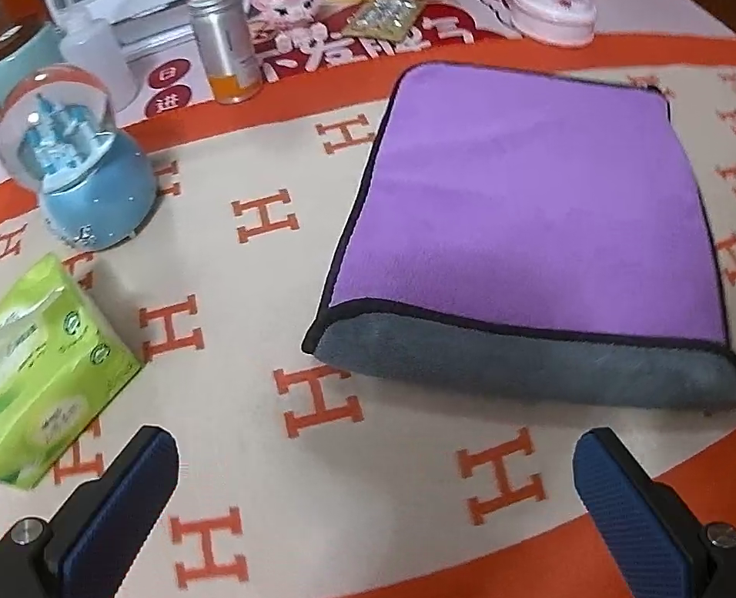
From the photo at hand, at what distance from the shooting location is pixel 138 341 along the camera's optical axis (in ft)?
1.010

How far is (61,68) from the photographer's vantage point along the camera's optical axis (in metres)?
0.264

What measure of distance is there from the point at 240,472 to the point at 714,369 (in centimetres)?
30.6

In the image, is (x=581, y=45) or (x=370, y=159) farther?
(x=581, y=45)

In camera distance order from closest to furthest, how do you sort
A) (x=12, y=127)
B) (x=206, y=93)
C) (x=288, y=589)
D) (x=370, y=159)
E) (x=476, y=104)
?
(x=288, y=589) < (x=12, y=127) < (x=370, y=159) < (x=476, y=104) < (x=206, y=93)

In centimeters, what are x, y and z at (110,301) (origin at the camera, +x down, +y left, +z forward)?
(0.2, 19.8, 32.6)

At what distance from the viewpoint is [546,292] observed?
11.87 inches

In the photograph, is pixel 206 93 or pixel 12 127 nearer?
pixel 12 127

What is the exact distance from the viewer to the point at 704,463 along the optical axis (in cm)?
23.7

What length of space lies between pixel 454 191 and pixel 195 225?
20.3cm

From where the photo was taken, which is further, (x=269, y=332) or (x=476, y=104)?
(x=476, y=104)

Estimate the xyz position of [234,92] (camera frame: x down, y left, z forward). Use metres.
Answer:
(-0.203, 0.132, 0.423)

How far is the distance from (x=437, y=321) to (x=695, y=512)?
0.693ft

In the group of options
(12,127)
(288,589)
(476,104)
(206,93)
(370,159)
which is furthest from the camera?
(206,93)

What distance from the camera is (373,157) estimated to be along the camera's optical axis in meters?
0.374

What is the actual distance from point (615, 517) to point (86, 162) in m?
0.370

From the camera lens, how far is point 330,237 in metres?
0.341

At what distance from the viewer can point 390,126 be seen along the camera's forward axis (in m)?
0.390

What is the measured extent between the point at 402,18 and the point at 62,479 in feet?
1.885

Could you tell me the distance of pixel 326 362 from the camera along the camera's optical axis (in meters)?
0.278

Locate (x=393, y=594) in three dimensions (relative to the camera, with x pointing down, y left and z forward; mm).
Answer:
(160, -14, 221)

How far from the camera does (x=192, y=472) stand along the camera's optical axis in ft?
0.857

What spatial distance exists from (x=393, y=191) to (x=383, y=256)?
6.1 centimetres
